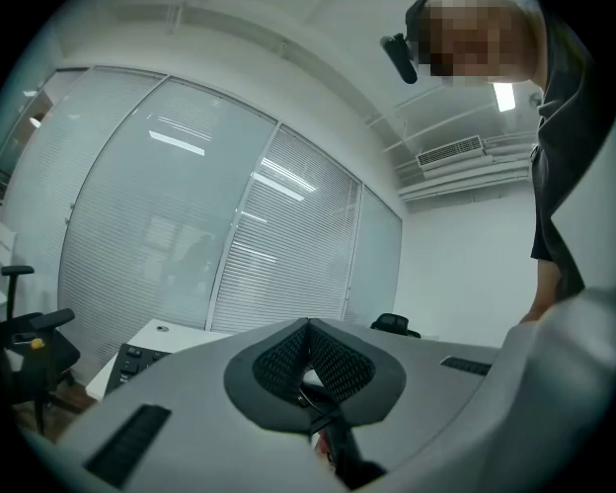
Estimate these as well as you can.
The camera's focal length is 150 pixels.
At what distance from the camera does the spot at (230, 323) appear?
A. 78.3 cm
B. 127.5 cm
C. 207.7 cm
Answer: A
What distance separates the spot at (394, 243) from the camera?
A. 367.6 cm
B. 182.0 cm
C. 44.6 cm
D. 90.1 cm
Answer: B
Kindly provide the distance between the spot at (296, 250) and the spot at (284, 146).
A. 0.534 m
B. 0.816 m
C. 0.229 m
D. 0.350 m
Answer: B
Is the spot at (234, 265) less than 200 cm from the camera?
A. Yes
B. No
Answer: A
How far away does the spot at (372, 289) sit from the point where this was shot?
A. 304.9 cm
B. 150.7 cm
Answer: B
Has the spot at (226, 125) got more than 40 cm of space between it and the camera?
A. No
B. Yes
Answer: B
